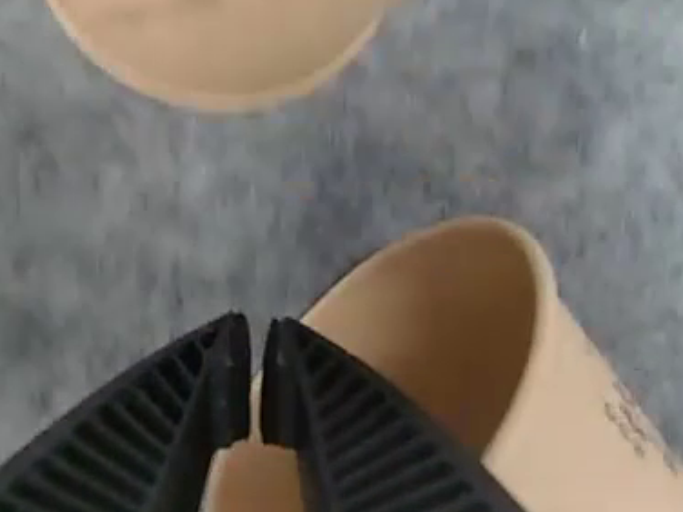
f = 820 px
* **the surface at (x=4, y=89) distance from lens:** 14.7 cm
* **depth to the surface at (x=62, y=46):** 14.8 cm
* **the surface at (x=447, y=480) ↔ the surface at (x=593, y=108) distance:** 10.7 cm
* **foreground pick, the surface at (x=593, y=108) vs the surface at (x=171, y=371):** the surface at (x=171, y=371)
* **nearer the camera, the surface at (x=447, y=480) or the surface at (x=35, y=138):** the surface at (x=447, y=480)
